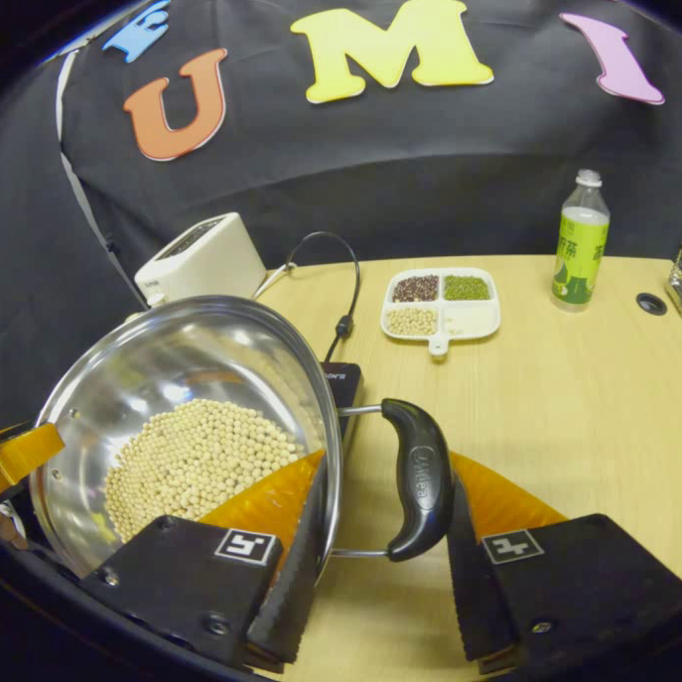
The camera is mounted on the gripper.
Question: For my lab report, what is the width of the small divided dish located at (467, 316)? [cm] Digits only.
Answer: 16.4

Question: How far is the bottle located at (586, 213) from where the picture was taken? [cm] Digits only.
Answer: 29.9

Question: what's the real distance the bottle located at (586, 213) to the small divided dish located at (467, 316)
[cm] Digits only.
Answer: 22.1

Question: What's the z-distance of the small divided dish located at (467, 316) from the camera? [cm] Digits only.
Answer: 41.2

